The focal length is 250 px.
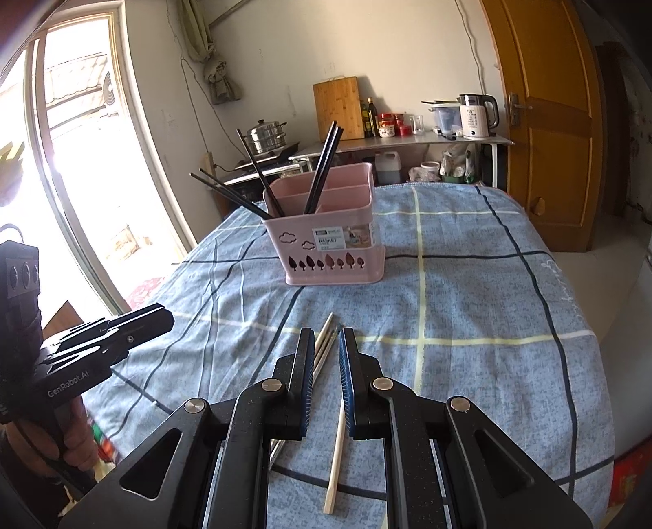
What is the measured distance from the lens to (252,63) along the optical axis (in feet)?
4.26

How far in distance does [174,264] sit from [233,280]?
2173 mm

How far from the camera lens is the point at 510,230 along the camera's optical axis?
1.115ft

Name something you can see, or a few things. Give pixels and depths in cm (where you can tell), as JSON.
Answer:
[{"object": "pink utensil basket", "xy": [330, 248], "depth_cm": 32.3}, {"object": "tall window", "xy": [82, 163]}]

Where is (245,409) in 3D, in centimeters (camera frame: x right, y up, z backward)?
(-2.4, -4.1, -6.6)

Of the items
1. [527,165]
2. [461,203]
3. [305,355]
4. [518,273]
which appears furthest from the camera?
[527,165]

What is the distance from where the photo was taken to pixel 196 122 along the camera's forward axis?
1.31 m

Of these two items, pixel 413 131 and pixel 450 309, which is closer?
pixel 450 309

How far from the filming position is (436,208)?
0.46m

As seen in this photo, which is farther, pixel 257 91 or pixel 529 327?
pixel 257 91

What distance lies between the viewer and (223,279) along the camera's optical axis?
1.429ft

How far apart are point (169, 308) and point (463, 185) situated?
693mm

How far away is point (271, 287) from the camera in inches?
14.72

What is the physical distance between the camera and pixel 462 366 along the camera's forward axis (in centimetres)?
20.2

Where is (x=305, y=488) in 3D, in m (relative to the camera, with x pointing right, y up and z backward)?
(-0.016, -0.176, -0.148)

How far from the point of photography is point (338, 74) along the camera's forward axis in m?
1.26

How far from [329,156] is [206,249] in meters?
0.44

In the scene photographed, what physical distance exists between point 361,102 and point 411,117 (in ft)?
1.11
